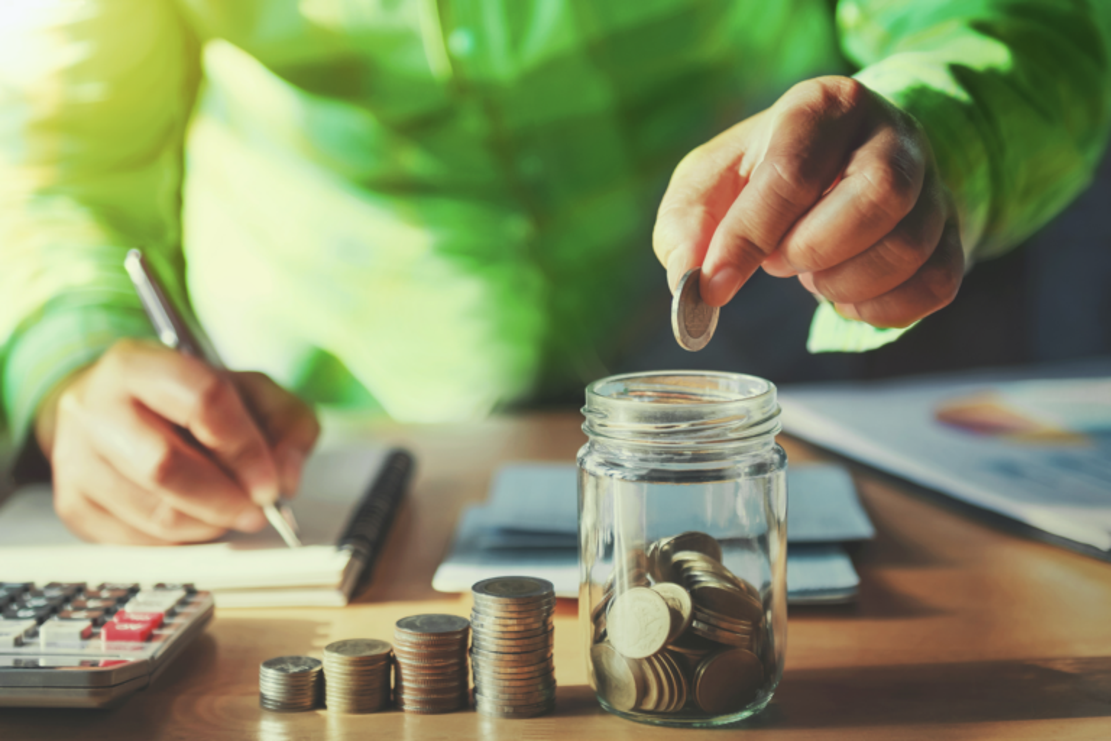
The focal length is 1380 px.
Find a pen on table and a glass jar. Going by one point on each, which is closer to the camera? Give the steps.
Pen on table: at (193, 348), depth ≈ 52.4 cm
Glass jar: at (683, 546), depth ≈ 37.9 cm
Compare the depths: 37.9 < 52.4
Answer: glass jar
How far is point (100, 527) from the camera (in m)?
0.501
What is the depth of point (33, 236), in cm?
62.9
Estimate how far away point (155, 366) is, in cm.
50.2
